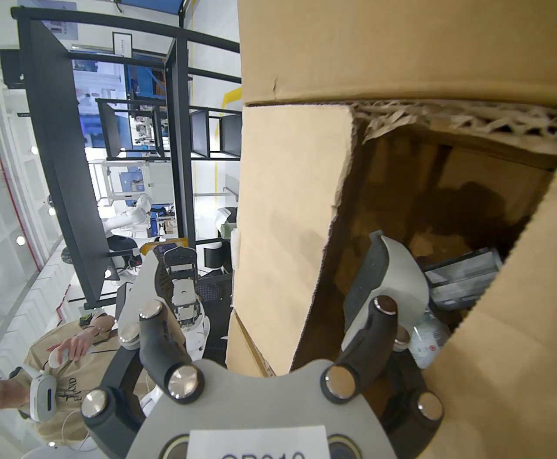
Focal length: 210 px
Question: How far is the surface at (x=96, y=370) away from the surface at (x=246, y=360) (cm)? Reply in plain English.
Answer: The estimated distance from the surface at (x=246, y=360) to the surface at (x=96, y=370) is 88.2 centimetres.

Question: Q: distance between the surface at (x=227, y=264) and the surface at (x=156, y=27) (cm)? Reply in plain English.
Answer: Going straight from the surface at (x=227, y=264) to the surface at (x=156, y=27) covers 120.3 centimetres.

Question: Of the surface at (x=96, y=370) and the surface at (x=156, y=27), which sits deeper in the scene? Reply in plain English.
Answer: Of the surface at (x=96, y=370) and the surface at (x=156, y=27), the one with the larger depth is the surface at (x=96, y=370).

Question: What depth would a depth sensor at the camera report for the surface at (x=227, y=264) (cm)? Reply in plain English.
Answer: The surface at (x=227, y=264) appears at a camera distance of 142.9 centimetres.

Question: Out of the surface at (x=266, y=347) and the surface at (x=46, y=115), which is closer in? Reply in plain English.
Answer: Of the two, the surface at (x=266, y=347) and the surface at (x=46, y=115), the one nearest the camera is the surface at (x=266, y=347).

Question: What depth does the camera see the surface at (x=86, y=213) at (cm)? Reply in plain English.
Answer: Measured from the camera, the surface at (x=86, y=213) is 71.6 centimetres away.

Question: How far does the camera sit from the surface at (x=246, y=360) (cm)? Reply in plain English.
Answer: The surface at (x=246, y=360) is at a depth of 22.8 centimetres.

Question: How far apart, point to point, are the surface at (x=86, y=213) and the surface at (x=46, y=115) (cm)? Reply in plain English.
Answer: The actual distance between the surface at (x=86, y=213) and the surface at (x=46, y=115) is close to 33.9 centimetres.

